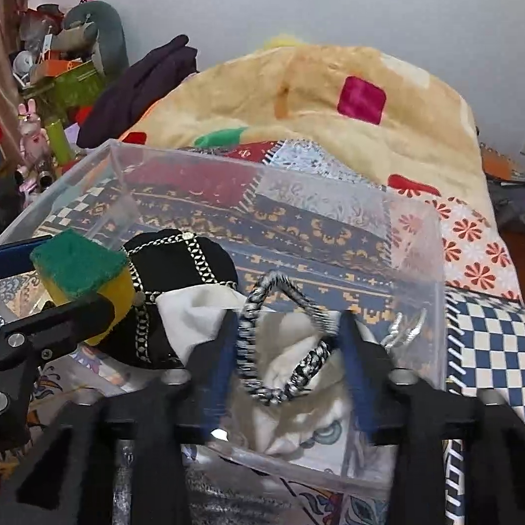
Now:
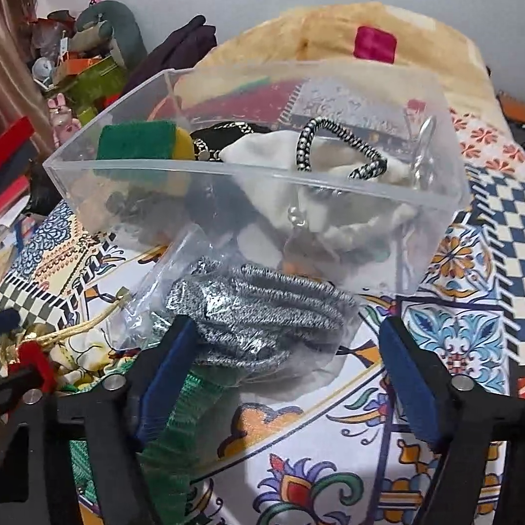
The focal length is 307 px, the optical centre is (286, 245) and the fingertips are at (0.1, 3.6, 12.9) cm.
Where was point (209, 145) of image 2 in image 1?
[145, 282]
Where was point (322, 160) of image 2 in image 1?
[269, 344]
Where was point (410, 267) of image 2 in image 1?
[360, 450]
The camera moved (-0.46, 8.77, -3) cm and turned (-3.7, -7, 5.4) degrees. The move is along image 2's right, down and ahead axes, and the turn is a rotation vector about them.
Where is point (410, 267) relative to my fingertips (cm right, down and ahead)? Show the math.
In image 1: (360, 450)
Lens distortion: too large to triangulate
Depth ≈ 13.6 cm
Right of the camera ≈ 5.9 cm
Down from the camera ≈ 1.1 cm
From the fingertips = (right, down, depth) − fingertips = (5.9, 1.1, 13.6) − (0.1, 3.6, 12.9) = (5.8, -2.5, 0.7) cm
If I closed now, would that point be between the fingertips? no
